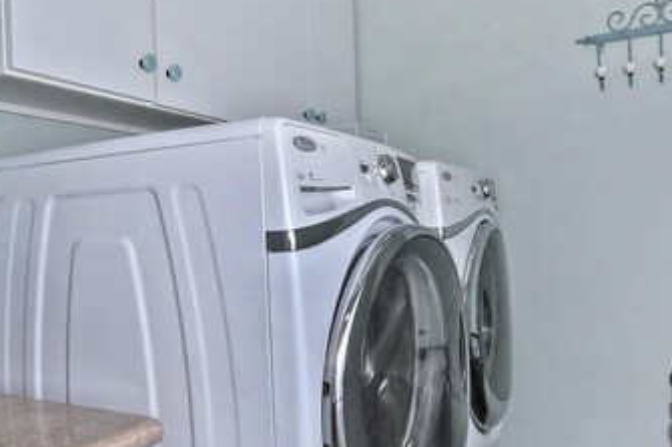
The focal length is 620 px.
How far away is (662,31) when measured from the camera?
6.99ft

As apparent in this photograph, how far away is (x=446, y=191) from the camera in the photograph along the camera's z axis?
1.65m

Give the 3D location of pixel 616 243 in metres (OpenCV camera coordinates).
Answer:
(0.95, 0.07, 2.19)

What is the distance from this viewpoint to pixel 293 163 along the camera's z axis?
104 cm

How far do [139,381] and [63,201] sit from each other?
1.34ft

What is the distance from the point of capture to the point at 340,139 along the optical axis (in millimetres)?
1197

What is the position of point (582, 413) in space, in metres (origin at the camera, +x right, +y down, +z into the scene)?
(0.86, 0.67, 2.22)

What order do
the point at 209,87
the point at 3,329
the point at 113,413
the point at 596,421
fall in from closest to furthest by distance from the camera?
the point at 113,413
the point at 3,329
the point at 209,87
the point at 596,421

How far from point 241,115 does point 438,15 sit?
1.06m

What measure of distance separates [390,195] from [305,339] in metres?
0.43

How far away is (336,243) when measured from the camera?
1095 millimetres

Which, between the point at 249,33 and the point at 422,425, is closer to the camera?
the point at 422,425

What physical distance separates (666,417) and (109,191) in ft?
6.35

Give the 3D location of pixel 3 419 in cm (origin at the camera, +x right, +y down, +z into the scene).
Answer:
(-59, 35, 105)

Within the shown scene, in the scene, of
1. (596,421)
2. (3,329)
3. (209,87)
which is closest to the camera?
(3,329)

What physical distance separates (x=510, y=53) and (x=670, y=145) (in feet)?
2.06

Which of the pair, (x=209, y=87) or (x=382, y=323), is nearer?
(x=382, y=323)

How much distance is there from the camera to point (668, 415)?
2114 millimetres

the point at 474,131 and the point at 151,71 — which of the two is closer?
the point at 151,71

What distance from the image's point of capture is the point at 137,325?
3.76 ft

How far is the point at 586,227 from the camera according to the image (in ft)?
7.33

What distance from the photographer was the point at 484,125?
2391 millimetres

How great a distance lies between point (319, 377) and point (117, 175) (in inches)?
21.6
